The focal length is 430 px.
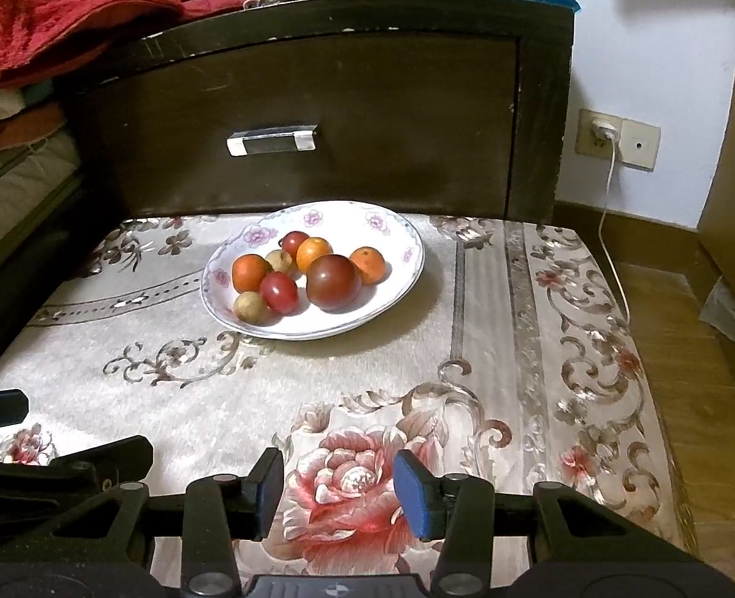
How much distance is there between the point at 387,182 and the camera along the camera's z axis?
0.41 metres

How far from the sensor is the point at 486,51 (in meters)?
0.30

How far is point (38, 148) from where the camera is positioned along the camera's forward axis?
372mm

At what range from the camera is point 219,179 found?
433mm

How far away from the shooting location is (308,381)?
281 millimetres

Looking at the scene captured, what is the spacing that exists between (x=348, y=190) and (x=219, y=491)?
37.0 centimetres

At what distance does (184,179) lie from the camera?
43.9cm

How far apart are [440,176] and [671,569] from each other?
379 millimetres

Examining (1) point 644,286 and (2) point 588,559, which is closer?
(2) point 588,559

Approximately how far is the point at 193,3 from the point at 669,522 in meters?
0.63

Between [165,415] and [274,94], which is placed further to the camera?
[274,94]

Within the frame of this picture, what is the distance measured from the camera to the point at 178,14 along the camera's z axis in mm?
344

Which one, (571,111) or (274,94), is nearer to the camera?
(274,94)

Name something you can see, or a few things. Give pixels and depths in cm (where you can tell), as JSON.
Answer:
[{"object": "dark red tomato", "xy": [333, 282], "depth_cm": 30.3}, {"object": "cable", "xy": [612, 168]}, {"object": "white floral plate", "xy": [406, 250], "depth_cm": 34.5}, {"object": "clear handle", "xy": [272, 139]}]

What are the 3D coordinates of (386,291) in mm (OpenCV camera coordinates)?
(15, -6, 329)

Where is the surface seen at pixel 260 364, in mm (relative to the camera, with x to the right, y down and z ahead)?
(-77, 46, 297)

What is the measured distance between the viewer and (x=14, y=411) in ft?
0.51

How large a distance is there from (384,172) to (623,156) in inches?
21.87
